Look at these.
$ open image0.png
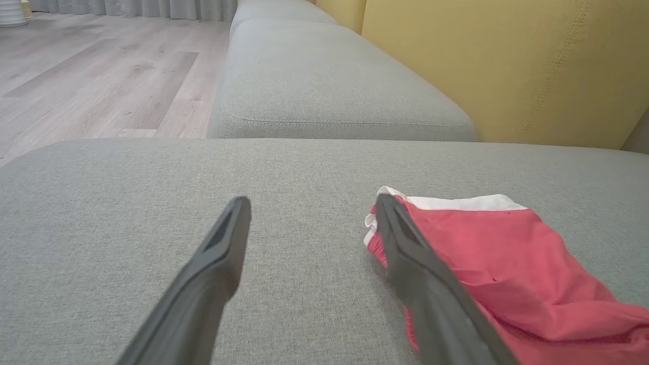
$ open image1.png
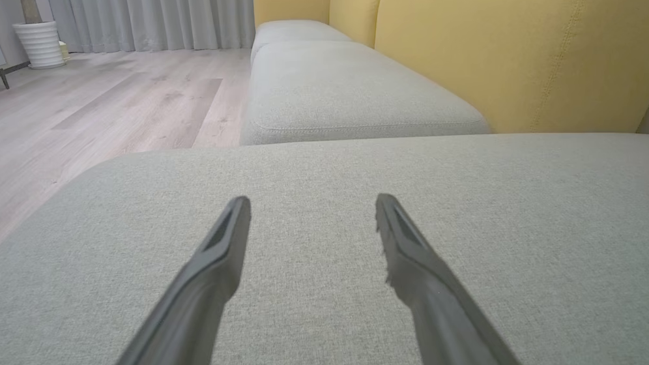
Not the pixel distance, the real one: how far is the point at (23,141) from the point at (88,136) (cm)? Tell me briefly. I'd say 28.4 centimeters.
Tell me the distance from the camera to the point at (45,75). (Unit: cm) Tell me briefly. I'd estimate 237.7 centimeters.
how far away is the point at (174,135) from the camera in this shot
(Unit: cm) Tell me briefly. Roughly 142.3 centimeters.
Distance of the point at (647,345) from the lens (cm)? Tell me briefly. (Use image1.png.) The camera is 21.9 centimeters from the point at (647,345).
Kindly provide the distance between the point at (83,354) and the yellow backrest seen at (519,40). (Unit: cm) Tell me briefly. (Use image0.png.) That's roughly 80.3 centimeters.
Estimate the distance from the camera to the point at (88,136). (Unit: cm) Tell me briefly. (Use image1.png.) Around 138.4 centimeters.
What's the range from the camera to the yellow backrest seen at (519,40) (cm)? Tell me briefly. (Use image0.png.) 63.8 centimeters or so.
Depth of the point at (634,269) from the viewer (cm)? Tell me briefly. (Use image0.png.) Around 28.3 centimeters.
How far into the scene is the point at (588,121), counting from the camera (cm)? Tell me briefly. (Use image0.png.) Close to 64.0 centimeters.
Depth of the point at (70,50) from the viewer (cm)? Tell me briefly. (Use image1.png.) Maybe 324.5 centimeters.
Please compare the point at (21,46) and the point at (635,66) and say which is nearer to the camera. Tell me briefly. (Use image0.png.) The point at (635,66) is closest.
